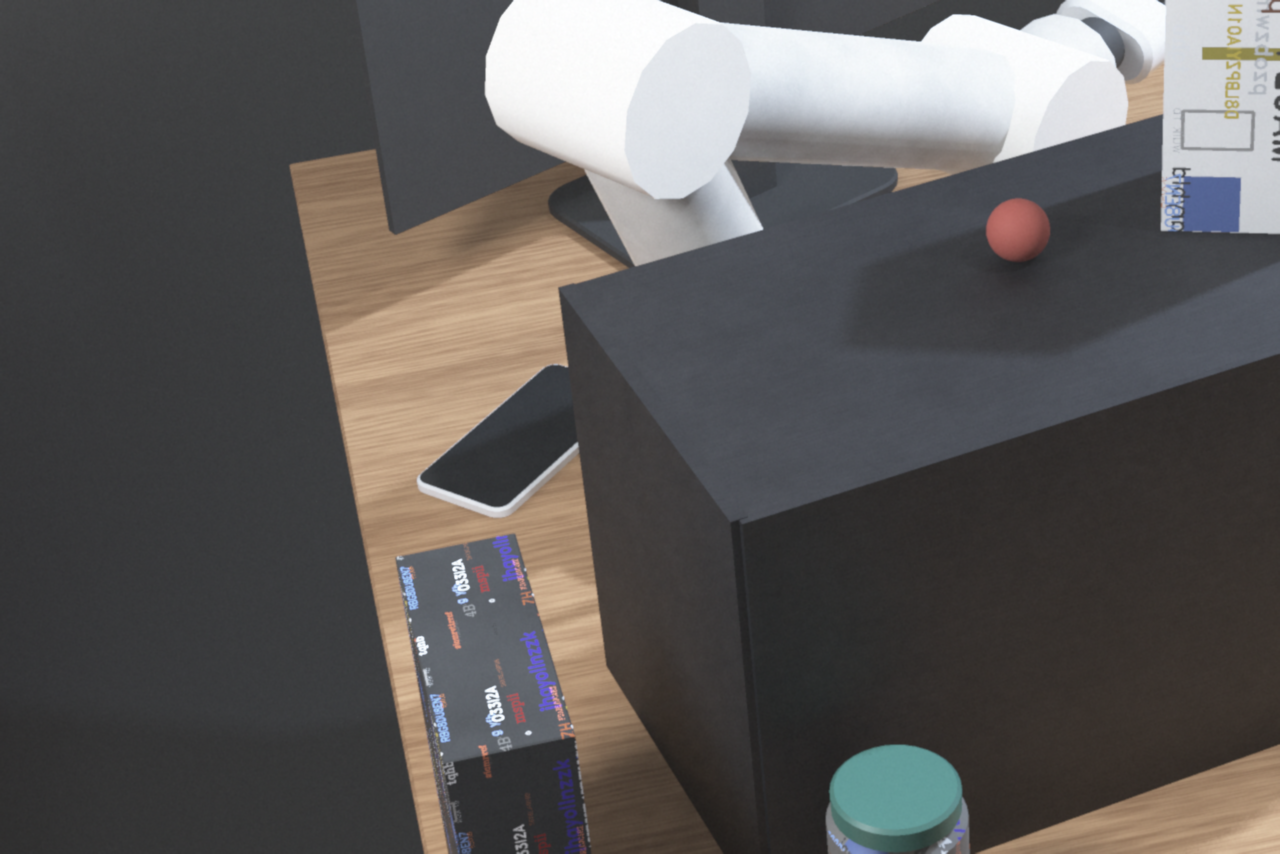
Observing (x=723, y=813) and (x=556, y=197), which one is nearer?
(x=723, y=813)

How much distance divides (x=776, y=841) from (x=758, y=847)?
0.036ft

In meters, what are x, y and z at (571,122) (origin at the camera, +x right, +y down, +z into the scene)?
(-0.037, -0.165, 1.514)

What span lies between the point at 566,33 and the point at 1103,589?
1.364ft

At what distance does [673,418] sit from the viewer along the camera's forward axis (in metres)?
1.376

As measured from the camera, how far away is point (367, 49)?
5.942 feet

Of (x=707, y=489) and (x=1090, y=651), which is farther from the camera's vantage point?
(x=1090, y=651)

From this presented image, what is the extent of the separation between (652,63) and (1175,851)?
498 mm

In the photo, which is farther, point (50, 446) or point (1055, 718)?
point (50, 446)

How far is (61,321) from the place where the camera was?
3500 millimetres

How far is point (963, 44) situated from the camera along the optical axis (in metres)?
1.772

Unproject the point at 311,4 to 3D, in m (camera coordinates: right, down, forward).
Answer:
(-0.489, -0.629, 4.166)

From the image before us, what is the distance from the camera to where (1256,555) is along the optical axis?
1444 millimetres

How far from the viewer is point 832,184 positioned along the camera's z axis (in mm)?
2040

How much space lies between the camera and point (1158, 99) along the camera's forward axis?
2118mm

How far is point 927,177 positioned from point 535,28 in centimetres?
59.2

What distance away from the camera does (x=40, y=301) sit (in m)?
3.544
